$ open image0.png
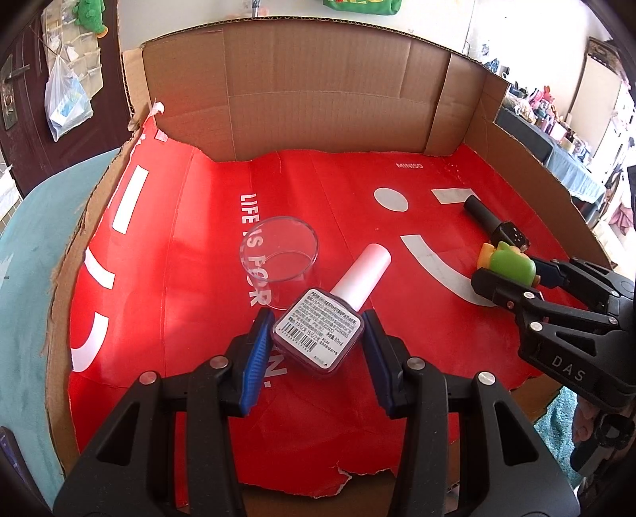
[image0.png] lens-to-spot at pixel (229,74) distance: 5.9 inches
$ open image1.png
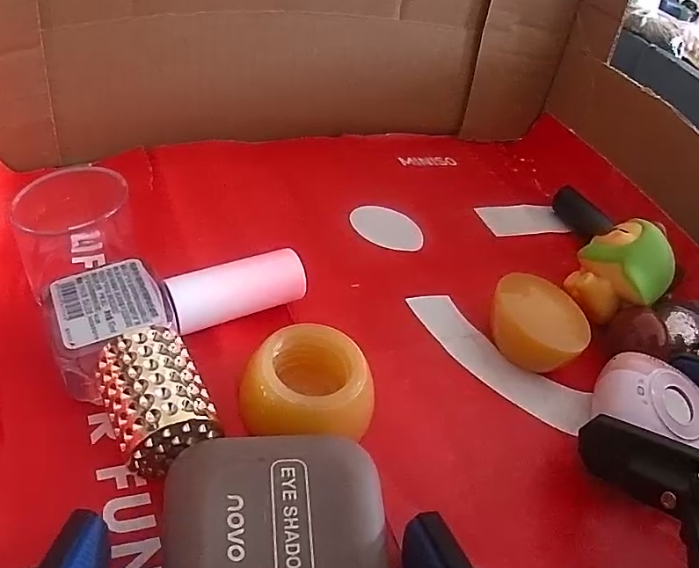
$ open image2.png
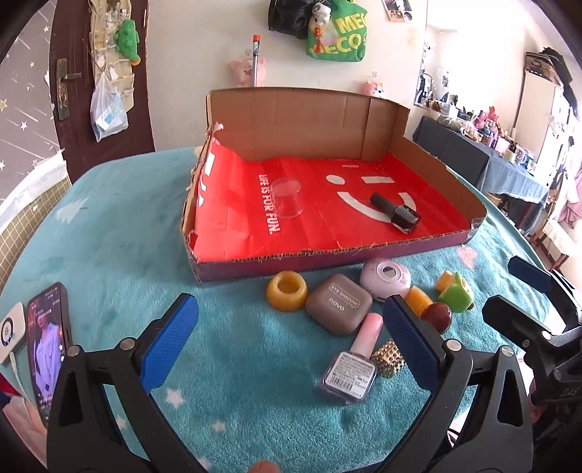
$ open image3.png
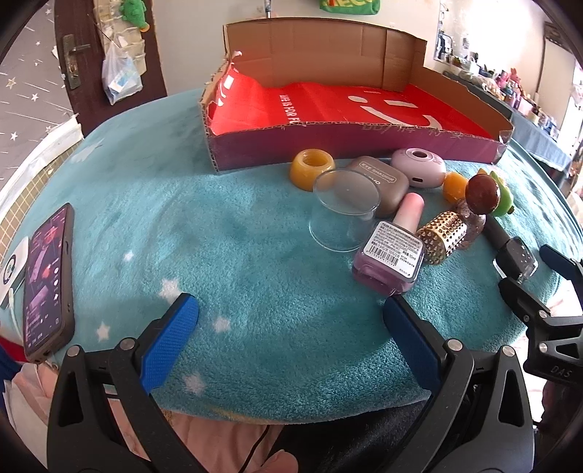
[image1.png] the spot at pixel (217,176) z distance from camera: 8.9 inches
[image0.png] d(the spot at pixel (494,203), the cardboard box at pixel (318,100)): 8.5 inches
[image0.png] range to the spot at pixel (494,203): 8.6 inches
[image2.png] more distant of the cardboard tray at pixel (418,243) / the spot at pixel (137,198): the spot at pixel (137,198)
